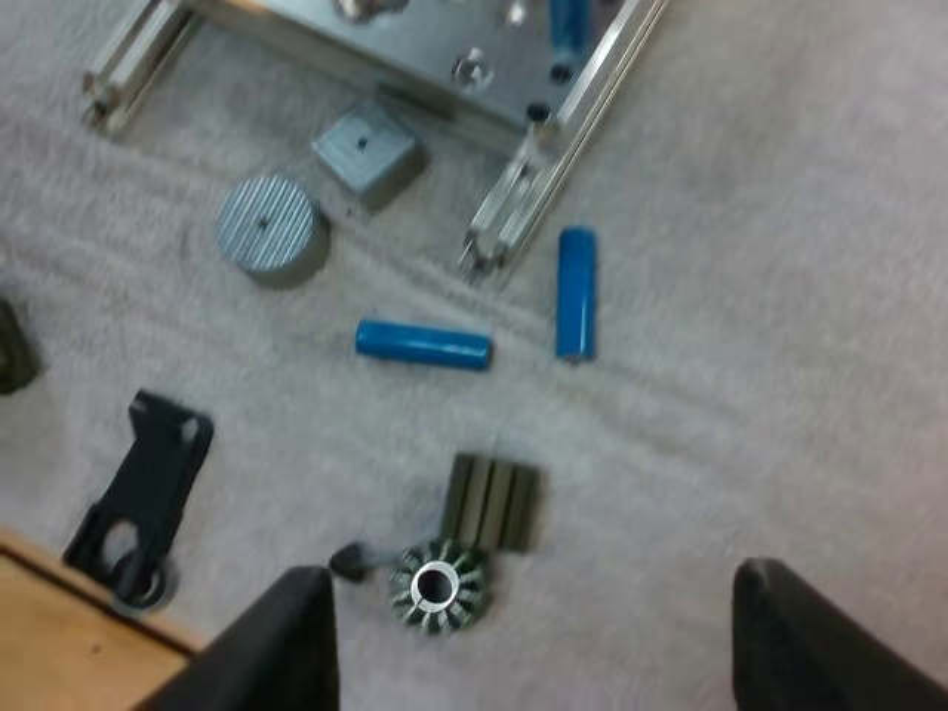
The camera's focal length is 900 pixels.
(1) Does the metal fixture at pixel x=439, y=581 need to move down or up in the image so that it reaches the blue cylinder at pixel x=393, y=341?
(A) down
(B) up
Solution: (B)
(2) Is the metal fixture narrow enough to fit between gripper fingers that open to 3.3 inches?
(A) Yes
(B) No
Solution: (A)
